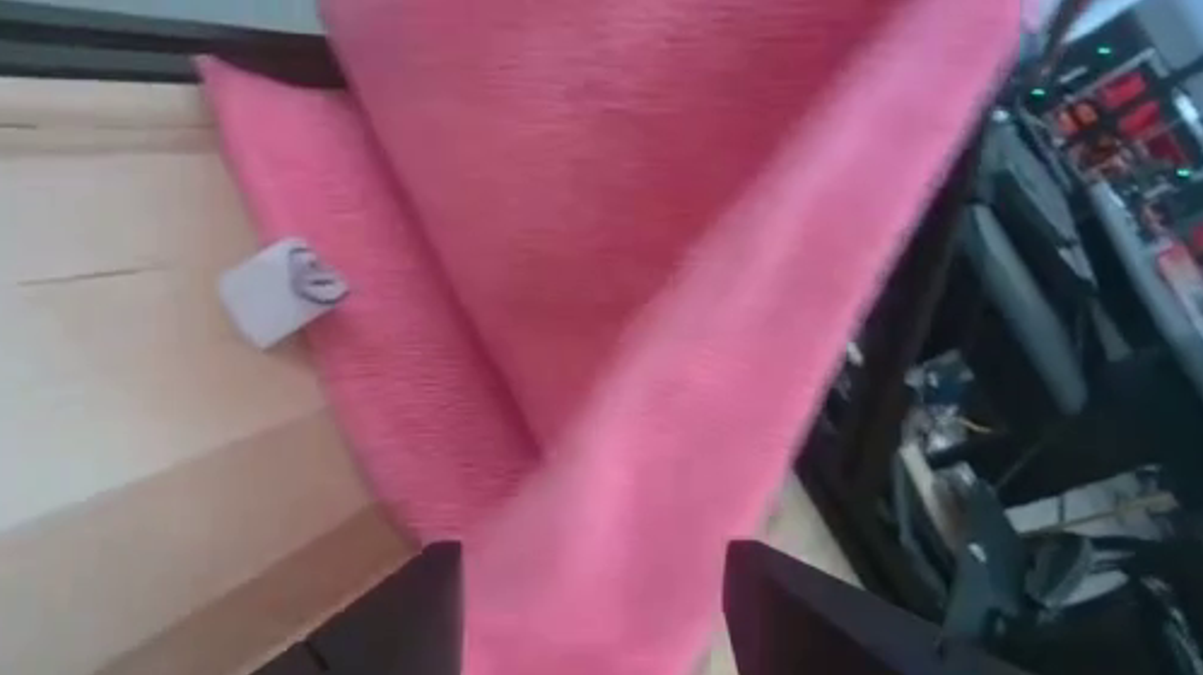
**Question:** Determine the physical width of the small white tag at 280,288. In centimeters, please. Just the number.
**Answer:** 2.6

